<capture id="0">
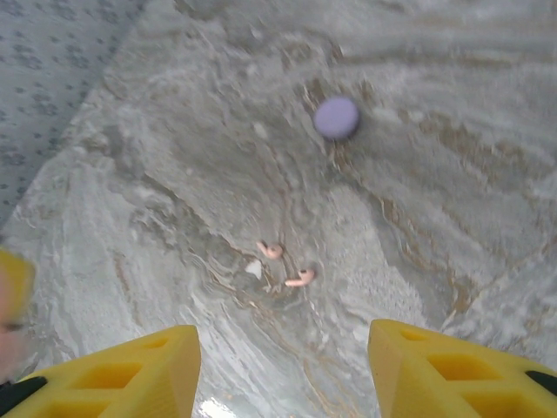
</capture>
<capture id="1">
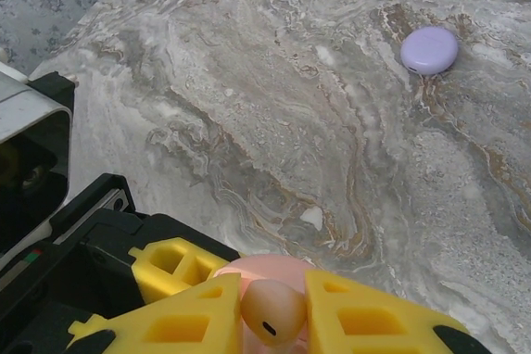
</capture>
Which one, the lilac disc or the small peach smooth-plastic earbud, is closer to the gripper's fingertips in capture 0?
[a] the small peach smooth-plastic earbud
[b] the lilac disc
a
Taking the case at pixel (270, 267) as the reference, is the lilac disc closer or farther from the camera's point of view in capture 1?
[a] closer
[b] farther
b
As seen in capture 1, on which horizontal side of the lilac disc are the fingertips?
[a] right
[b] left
b
